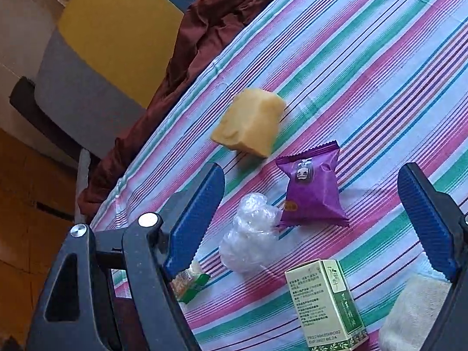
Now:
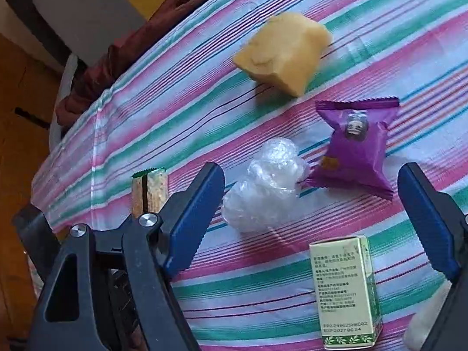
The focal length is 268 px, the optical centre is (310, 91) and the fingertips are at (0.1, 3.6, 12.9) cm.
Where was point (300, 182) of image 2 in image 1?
[276, 225]
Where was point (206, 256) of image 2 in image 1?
[219, 301]
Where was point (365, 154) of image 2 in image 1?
[313, 194]
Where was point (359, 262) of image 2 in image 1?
[323, 280]
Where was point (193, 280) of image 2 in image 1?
[212, 324]
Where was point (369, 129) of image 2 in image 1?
[314, 172]
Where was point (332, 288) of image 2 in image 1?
[307, 305]
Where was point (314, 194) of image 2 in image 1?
[291, 233]
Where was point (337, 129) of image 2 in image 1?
[291, 178]
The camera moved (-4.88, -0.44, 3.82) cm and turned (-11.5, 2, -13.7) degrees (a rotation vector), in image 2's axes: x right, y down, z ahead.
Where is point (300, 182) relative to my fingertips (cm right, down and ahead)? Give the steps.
Same point in image 1: (276, 225)
Lens distortion: too large to triangulate
Depth by eye ~ 17.0 cm
Right of the camera ~ -0.7 cm
Down from the camera ~ 6.0 cm
Offset = (right, down, depth) - fingertips = (-0.7, 6.0, 17.0) - (0.1, 3.6, 12.9) = (-0.8, 2.4, 4.1) cm
Between the fingers? no
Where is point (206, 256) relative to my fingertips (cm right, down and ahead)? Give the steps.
Same point in image 1: (219, 301)
Lens distortion: too large to triangulate
Depth by eye ~ 18.6 cm
Right of the camera ~ -9.0 cm
Down from the camera ~ 14.2 cm
Offset = (right, down, depth) - fingertips = (-9.0, 14.2, 18.6) - (0.1, 3.6, 12.9) = (-9.1, 10.6, 5.7) cm
Between the fingers? no
